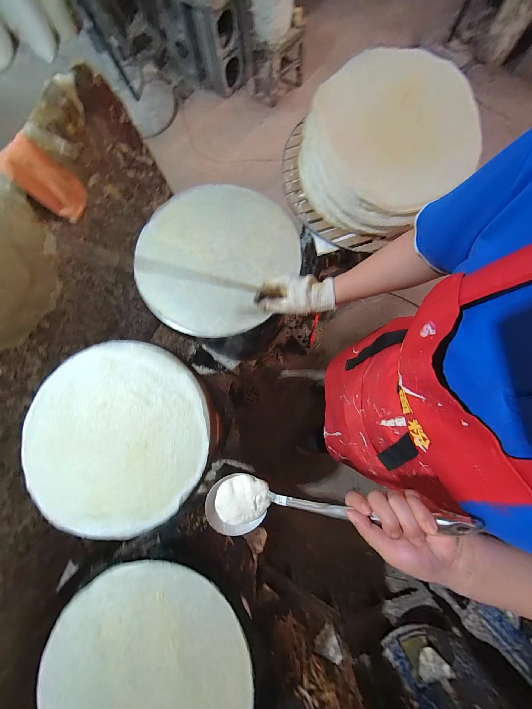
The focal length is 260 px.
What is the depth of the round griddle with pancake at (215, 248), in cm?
59.1
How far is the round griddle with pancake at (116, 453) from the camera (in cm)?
52.7
